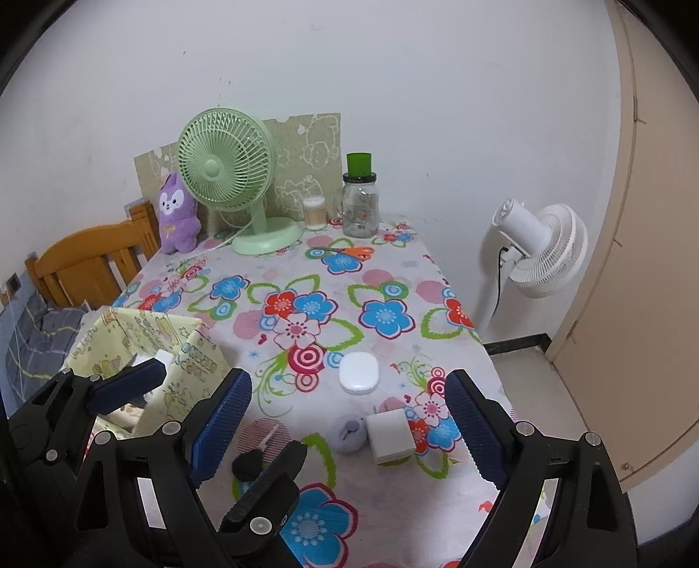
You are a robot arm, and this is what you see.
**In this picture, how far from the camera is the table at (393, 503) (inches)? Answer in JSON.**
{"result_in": 7.5}

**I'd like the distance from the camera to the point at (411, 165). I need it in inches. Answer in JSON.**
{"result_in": 24.6}

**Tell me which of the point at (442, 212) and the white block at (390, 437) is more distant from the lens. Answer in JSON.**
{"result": "point at (442, 212)"}

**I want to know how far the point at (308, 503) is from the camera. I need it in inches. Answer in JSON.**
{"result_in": 7.6}

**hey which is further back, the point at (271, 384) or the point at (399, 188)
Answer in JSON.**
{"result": "point at (399, 188)"}

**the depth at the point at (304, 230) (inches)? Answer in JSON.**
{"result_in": 25.5}

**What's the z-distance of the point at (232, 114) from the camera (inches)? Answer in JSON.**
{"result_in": 13.7}

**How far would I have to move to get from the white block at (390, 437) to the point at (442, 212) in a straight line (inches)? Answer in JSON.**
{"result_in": 25.9}

